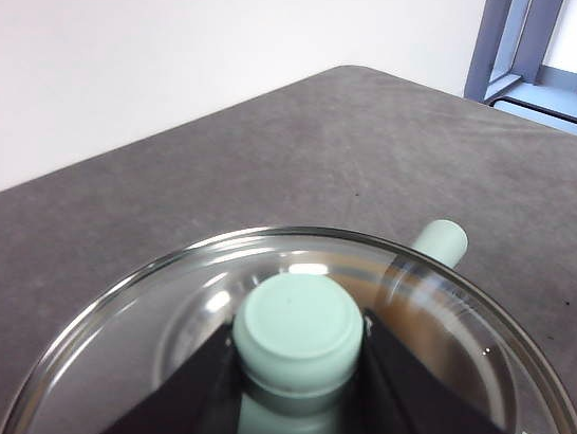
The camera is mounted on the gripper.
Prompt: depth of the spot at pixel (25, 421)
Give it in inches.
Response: 5.4 inches.

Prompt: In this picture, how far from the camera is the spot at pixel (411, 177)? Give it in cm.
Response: 61.3 centimeters.

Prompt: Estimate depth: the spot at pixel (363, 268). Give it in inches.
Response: 7.1 inches.

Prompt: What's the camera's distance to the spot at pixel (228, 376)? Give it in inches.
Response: 3.7 inches.

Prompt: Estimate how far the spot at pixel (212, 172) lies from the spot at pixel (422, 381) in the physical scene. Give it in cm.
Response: 53.7 centimeters.

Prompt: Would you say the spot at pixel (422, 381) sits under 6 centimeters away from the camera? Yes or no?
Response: No.

